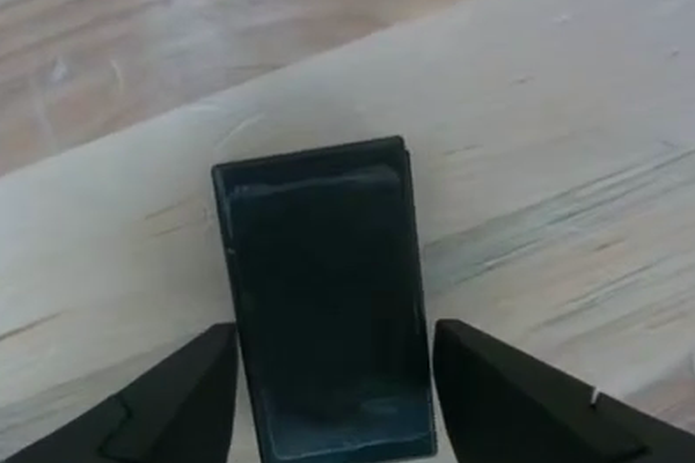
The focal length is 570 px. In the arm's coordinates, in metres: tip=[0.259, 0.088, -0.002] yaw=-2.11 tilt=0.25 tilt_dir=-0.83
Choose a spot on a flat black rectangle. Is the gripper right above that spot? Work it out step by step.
Flat black rectangle: at (324, 305)
Spot straight below the gripper: (343, 347)
Gap right in the picture ≈ -0.004 m
Gap up in the picture ≈ 0.009 m
Picture right, in the arm's axes = (cos(yaw), sin(yaw)) = (cos(-2.11), sin(-2.11)) = (-0.513, -0.858)
Picture up, in the arm's axes = (-sin(yaw), cos(yaw)) = (0.858, -0.513)
Move = gap right · picture right + gap up · picture up = -0.004 · (-0.513, -0.858) + 0.009 · (0.858, -0.513) = (0.010, -0.001) m
New position = tip + move = (0.259, 0.088) + (0.010, -0.001) = (0.269, 0.087) m
Length of the move = √(0.010² + (-0.001)²) = 0.010 m
Lined up (within 0.02 m)? 0.010 < 0.02, so yes
